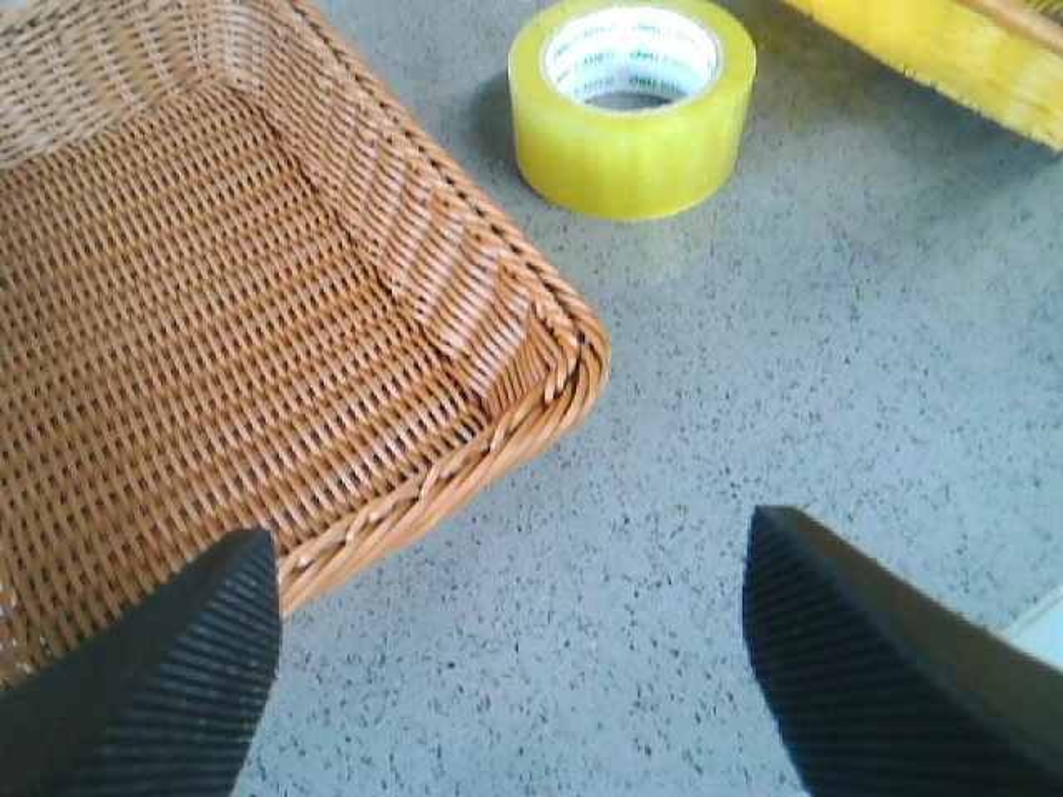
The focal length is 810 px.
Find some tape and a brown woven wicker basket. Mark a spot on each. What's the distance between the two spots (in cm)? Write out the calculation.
Tape: at (607, 158), depth ≈ 35.8 cm
Brown woven wicker basket: at (278, 324), depth ≈ 33.9 cm
Gap across the image ≈ 15.7 cm
Depth gap = 35.8 - 33.9 = 1.9 cm
Straight-line distance = √(gap across the image² + depth gap²) = √(15.7² + 1.9²) = 15.8 cm
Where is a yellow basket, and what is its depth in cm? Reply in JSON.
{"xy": [990, 53], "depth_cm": 35.6}
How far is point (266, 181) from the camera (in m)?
0.39
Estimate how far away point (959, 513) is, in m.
0.29
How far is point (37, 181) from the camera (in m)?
0.39
